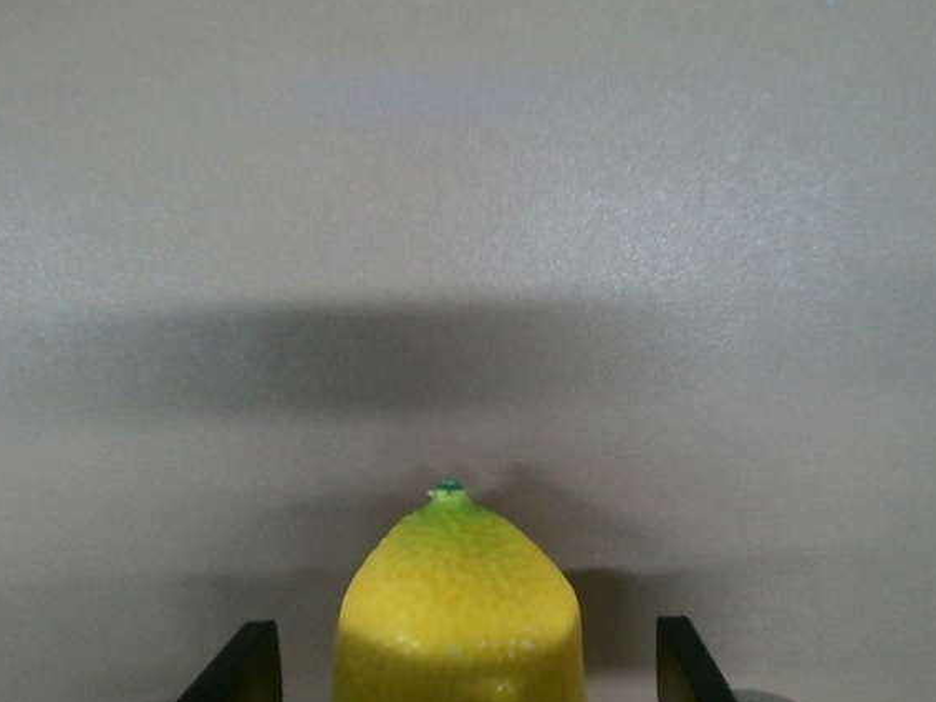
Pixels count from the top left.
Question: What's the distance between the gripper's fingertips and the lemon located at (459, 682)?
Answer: 4.1 cm

